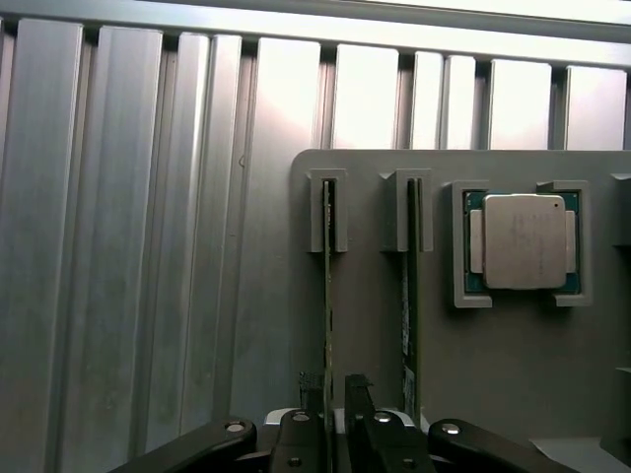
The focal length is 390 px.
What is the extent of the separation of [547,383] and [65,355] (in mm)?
234

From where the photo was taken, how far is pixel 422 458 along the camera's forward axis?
0.284 ft

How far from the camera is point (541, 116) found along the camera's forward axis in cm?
19.7

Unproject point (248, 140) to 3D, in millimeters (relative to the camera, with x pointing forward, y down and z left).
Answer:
(193, -50, 33)

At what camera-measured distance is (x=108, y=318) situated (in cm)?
18.8

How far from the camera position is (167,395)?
0.187 m

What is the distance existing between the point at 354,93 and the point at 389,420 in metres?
0.152

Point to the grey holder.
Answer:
[512,373]

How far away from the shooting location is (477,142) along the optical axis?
0.197 metres

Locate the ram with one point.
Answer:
[328, 296]

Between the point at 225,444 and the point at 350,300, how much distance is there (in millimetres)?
101

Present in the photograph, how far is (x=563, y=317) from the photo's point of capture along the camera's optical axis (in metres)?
0.187

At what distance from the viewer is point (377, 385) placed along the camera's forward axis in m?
0.183

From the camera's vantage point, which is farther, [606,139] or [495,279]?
[606,139]

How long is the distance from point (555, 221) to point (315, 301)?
0.379 feet

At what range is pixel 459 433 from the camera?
9.9cm

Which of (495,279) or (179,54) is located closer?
(495,279)

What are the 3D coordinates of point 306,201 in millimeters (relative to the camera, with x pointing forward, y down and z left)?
(187, -19, 4)
